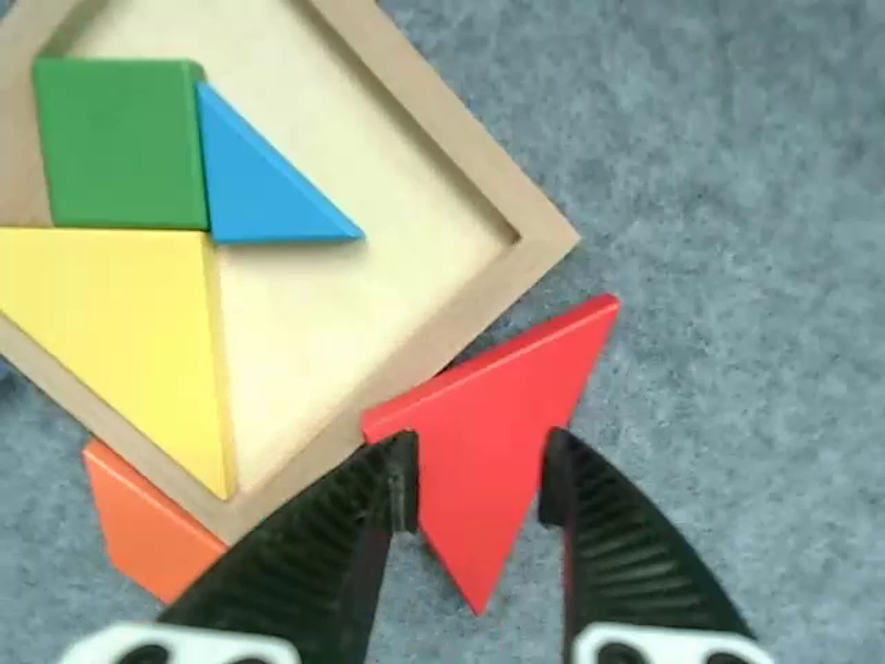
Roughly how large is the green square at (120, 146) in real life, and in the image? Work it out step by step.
True span ~ 3.6 cm
Endpoints: (120, 61), (120, 227)
Apparent span = 227 - 61 = 166 px
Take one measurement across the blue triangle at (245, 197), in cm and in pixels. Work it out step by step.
True span ~ 2.4 cm
Endpoints: (211, 233), (283, 157)
Apparent span = sqrt((283 - 211)**2 + (233 - 157)**2) = 105 px
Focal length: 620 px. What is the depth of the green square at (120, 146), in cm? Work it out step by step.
Depth = focal length * true span / apparent span = 620 * 3.6 / 166 = 13.4 cm
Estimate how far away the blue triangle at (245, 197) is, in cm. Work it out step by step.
Depth = focal length * true span / apparent span = 620 * 2.4 / 105 = 14.2 cm
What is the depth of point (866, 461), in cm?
16.3
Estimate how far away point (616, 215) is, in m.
0.149
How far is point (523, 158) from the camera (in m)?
0.147
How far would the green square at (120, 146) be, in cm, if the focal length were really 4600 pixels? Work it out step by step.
Depth = focal length * true span / apparent span = 4600 * 3.6 / 166 = 99.8 cm
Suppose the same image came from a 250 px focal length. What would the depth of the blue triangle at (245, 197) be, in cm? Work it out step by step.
Depth = focal length * true span / apparent span = 250 * 2.4 / 105 = 5.7 cm
